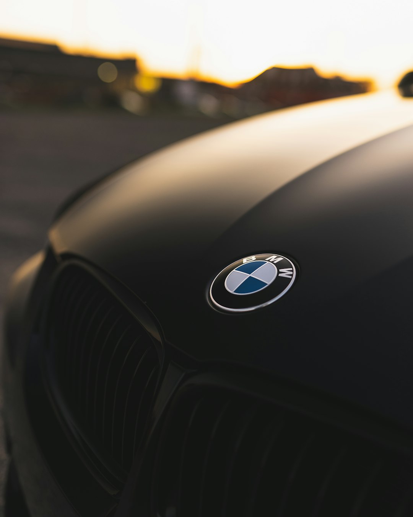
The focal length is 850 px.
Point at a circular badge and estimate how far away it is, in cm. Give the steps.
Position in the image: (253, 282)
Edges: (210, 298), (294, 267)
Span in the image = sqrt((294 - 210)**2 + (298 - 267)**2) = 90 px
True span ~ 8.1 cm
Depth = focal length * true span / span in the image = 850 * 8.1 / 90 = 76.5 cm
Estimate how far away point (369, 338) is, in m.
0.674
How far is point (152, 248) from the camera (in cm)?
89.0
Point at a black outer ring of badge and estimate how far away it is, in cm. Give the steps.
Position in the image: (253, 298)
Edges: (211, 301), (296, 273)
Span in the image = sqrt((296 - 211)**2 + (301 - 273)**2) = 89 px
True span ~ 7.9 cm
Depth = focal length * true span / span in the image = 850 * 7.9 / 89 = 75.4 cm
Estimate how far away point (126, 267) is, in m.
0.876
